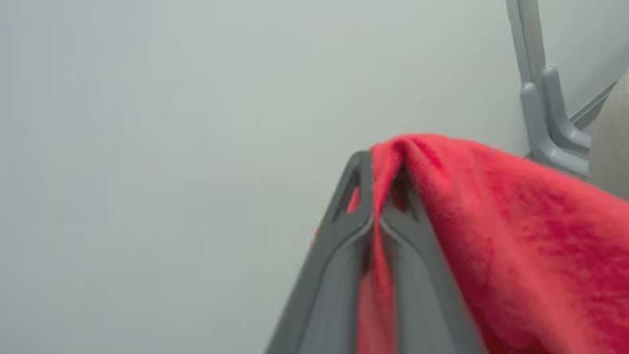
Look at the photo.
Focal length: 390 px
Is it point <391, 1> or point <9, 217> that's closer to the camera? Use a full sentence. The nearer to the camera, of point <391, 1> and point <9, 217>, is point <9, 217>.
How far into the scene is point <215, 145>, counting from the camera? Use a full sentence. The depth at point <215, 145> is 509 mm.
Depth of point <52, 33> from the viewer? Use a full sentence. Measured from the camera, point <52, 33> is 393 mm away.
From where this photo was taken, how far away is point <94, 17>? Use a full sentence. The depth of point <94, 17> is 401 mm.
Are the camera and point <111, 332> separated by more than 240 mm? yes
Camera-to-point <115, 100> range? Use a full sentence. The z-distance from the camera to point <115, 100> is 442 mm.
